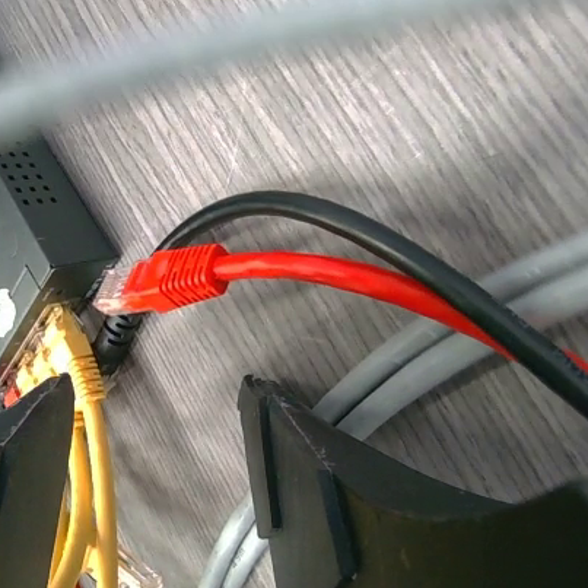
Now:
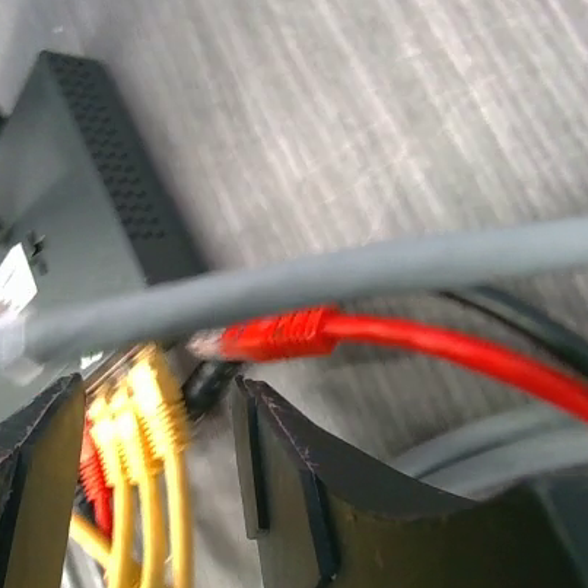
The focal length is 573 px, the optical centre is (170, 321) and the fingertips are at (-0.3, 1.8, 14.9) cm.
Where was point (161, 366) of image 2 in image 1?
[71, 326]
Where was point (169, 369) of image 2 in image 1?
[80, 329]
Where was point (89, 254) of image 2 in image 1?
out of view
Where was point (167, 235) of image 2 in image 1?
[59, 201]
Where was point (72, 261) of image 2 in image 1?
out of view
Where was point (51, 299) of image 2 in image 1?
out of view
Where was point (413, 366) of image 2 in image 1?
[292, 305]
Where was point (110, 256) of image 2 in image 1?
[7, 225]
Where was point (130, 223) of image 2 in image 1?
[21, 192]
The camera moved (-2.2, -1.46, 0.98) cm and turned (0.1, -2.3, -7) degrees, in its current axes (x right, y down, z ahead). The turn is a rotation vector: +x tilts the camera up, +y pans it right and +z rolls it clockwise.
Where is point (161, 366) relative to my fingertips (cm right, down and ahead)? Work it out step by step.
Match in image 1: (71, 326)
Lens distortion: small
Corrected for the turn = (71, 326) rotated by (-0.1, 2.3, 7) degrees = (95, 316)
Shift in x = 95 − 161 = -66 px
Pixels from centre = 95 − 170 = -75 px
Depth = (focal length × move right − pixels from centre × move ahead) ÷ shift = (573 × (-2.2) − (-75) × 0.98) ÷ (-66) = (-1260.6 − (-73.5)) ÷ (-66) = -1187.1 ÷ (-66) = 18.0 cm
Right of the camera = (x − centre x) × depth ÷ focal length = (161 − 170) × 18.0 ÷ 573 = -0.3 cm
Down from the camera = (y − centre y) × depth ÷ focal length = (366 − 321) × 18.0 ÷ 573 = 1.4 cm
From the fingertips = (right, down, depth) − fingertips = (-0.3, 1.4, 18.0) − (-0.3, 1.8, 14.9) = (0.0, -0.4, 3.1) cm
Is that point where the fingertips would close? no
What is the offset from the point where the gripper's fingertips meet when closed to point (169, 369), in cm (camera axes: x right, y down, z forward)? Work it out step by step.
Match in image 1: (80, 329)
Lens distortion: small
Corrected for the turn = (80, 329) rotated by (-0.1, 2.3, 7) degrees = (103, 320)
Shift in x = 103 − 169 = -66 px
Pixels from centre = 103 − 170 = -67 px
Depth = (focal length × move right − pixels from centre × move ahead) ÷ shift = (573 × (-2.2) − (-67) × 0.98) ÷ (-66) = (-1260.6 − (-65.66)) ÷ (-66) = -1194.94 ÷ (-66) = 18.1 cm
Right of the camera = (x − centre x) × depth ÷ focal length = (169 − 170) × 18.1 ÷ 573 = 0.0 cm
Down from the camera = (y − centre y) × depth ÷ focal length = (369 − 321) × 18.1 ÷ 573 = 1.5 cm
From the fingertips = (right, down, depth) − fingertips = (0.0, 1.5, 18.1) − (-0.3, 1.8, 14.9) = (0.3, -0.3, 3.2) cm
Is that point where the fingertips would close? no
